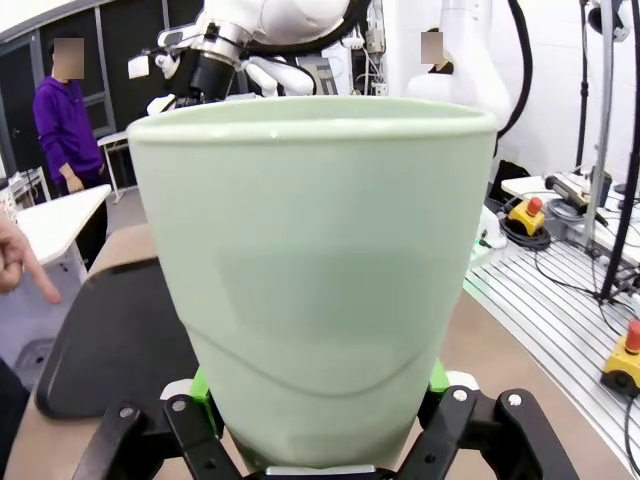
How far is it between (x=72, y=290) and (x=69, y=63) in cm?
160.3

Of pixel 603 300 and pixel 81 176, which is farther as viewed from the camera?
pixel 81 176

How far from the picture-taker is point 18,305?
2085 millimetres

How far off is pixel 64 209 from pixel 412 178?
132.3cm

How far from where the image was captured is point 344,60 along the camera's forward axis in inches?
113.49

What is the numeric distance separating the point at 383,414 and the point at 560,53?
9.719ft

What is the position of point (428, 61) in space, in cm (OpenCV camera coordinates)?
(75.4, -126.8, 217.6)

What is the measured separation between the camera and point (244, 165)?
0.051 metres

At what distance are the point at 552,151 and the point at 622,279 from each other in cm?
231.0

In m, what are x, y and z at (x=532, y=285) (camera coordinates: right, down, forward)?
(0.455, 0.082, 0.674)

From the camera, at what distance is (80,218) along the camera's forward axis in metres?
0.917

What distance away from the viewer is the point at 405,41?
393.0 centimetres

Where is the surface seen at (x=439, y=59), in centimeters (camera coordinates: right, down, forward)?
(81.2, -125.6, 210.9)

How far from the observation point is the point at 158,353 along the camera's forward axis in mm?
403

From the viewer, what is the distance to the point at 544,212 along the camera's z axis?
2.855 ft

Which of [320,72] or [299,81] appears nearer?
[299,81]

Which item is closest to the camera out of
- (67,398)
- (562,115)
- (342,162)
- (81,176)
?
(342,162)

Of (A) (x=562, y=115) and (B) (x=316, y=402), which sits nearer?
(B) (x=316, y=402)

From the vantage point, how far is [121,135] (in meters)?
3.844

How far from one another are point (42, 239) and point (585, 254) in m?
1.451

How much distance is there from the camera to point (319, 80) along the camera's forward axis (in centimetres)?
275.1

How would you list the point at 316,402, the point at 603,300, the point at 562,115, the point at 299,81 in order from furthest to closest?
the point at 562,115
the point at 299,81
the point at 603,300
the point at 316,402

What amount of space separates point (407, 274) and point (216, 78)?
0.466m
